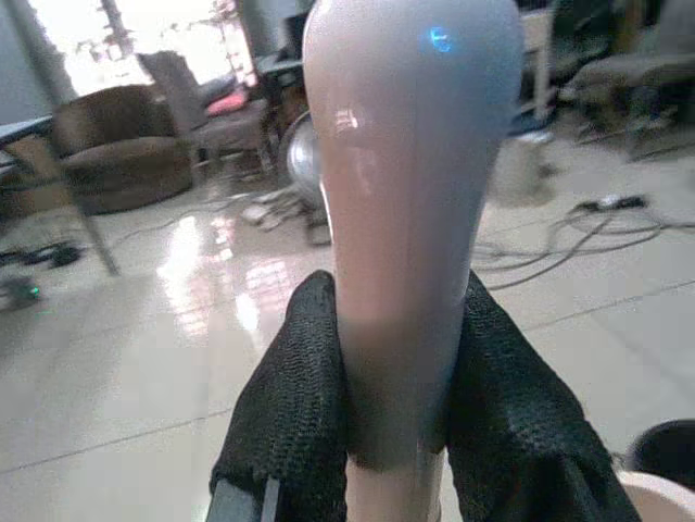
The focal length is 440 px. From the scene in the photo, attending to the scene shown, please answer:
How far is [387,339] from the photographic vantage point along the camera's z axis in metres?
0.06

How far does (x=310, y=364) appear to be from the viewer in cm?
6.3

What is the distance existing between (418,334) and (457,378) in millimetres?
15

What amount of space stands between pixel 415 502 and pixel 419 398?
1.29 inches

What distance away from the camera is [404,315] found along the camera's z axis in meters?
0.06

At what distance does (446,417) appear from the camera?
7.5cm

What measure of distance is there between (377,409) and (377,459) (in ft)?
0.04

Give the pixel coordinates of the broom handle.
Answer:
(408,196)

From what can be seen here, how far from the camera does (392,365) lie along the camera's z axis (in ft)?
0.21

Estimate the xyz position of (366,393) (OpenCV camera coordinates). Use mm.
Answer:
(2, 20, 69)

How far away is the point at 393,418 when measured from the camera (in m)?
0.07

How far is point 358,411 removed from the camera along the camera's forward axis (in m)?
0.07

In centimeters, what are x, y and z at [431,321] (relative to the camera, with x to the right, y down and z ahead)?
(1.1, 0.8, 6.2)

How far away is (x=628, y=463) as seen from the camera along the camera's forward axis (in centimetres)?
59.3

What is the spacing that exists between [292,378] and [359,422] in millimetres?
18
